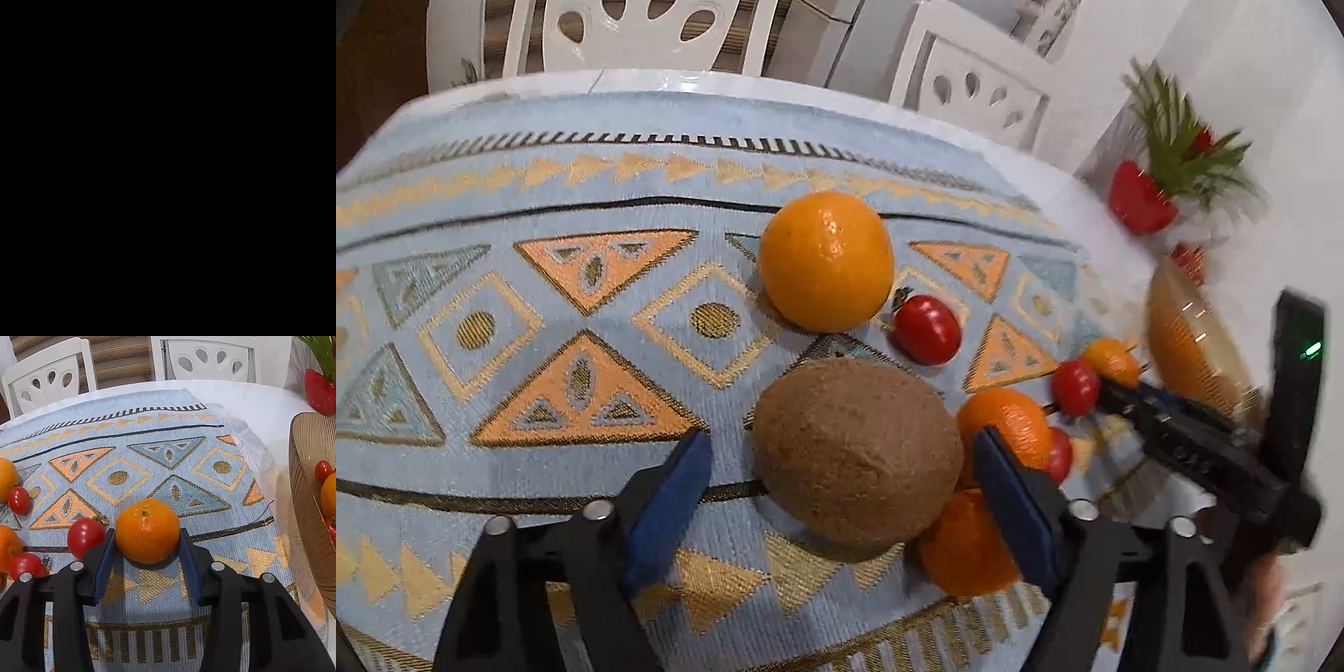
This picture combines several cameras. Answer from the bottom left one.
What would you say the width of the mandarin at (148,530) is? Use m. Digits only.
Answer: 0.040
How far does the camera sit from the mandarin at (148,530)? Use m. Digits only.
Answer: 0.100
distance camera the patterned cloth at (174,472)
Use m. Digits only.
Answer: 0.161
